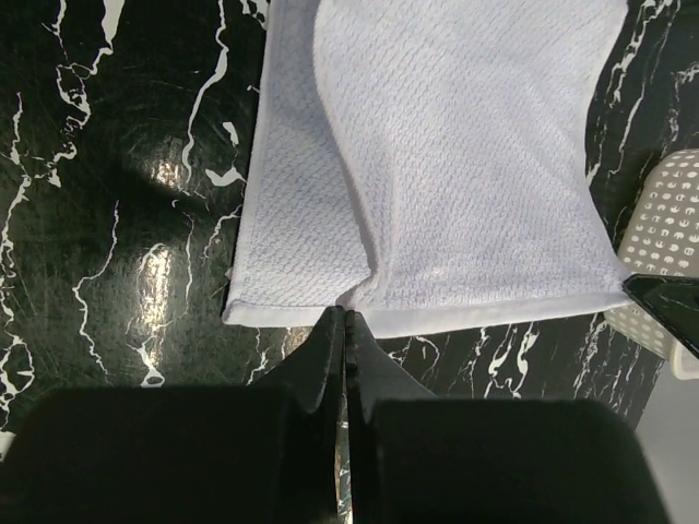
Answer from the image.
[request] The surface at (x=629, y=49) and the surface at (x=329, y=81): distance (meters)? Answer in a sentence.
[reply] In the real scene, the surface at (x=629, y=49) and the surface at (x=329, y=81) are separated by 0.288 meters, point to point.
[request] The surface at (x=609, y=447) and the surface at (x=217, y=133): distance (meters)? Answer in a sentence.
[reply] In the real scene, the surface at (x=609, y=447) and the surface at (x=217, y=133) are separated by 0.193 meters, point to point.
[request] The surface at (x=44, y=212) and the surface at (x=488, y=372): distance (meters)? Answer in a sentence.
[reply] In the real scene, the surface at (x=44, y=212) and the surface at (x=488, y=372) are separated by 0.344 meters, point to point.
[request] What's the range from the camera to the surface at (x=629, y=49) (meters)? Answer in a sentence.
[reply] The estimated depth of the surface at (x=629, y=49) from the camera is 0.345 meters.
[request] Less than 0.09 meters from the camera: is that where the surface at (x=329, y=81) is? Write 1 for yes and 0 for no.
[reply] 0
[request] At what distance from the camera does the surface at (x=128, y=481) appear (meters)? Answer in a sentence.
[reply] Measured from the camera, the surface at (x=128, y=481) is 0.030 meters away.
